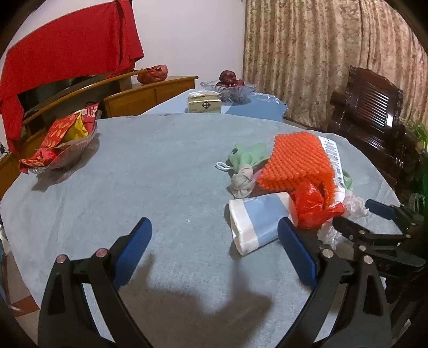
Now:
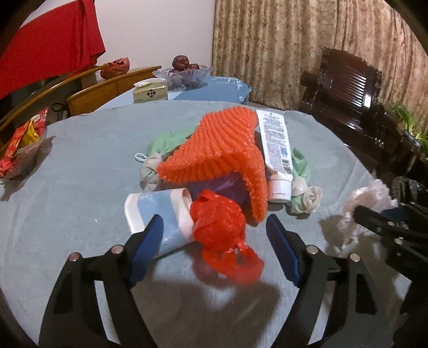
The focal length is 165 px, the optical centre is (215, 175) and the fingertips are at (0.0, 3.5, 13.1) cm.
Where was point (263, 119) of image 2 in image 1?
[324, 145]
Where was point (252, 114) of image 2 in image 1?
[318, 140]
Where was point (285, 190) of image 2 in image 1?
[341, 199]
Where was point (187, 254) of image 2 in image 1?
[279, 245]
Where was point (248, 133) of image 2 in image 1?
[325, 158]
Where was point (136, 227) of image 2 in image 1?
[242, 225]
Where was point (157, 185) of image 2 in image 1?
[251, 192]
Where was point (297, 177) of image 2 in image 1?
[347, 190]
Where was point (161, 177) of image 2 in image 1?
[259, 185]
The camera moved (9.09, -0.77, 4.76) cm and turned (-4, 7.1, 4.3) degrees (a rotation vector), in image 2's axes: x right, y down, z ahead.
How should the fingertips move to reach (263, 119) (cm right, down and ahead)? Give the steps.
Match in image 1: (324, 145)
Lens distortion: too large to triangulate
Depth by eye ≈ 21.3 cm
Right of the camera ≈ 6.7 cm
Down from the camera ≈ -7.8 cm
Offset = (right, down, depth) − fingertips = (6.7, -7.8, 21.3) − (0.0, 3.5, 13.1) = (6.7, -11.3, 8.2) cm
Between the fingers? no
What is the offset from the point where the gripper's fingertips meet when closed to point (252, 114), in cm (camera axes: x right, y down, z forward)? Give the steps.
Match in image 1: (318, 140)
Lens distortion: too large to triangulate
Depth by eye ≈ 20.6 cm
Right of the camera ≈ 4.9 cm
Down from the camera ≈ -8.2 cm
Offset = (right, down, depth) − fingertips = (4.9, -8.2, 20.6) − (0.0, 3.5, 13.1) = (4.9, -11.7, 7.5) cm
Between the fingers? no
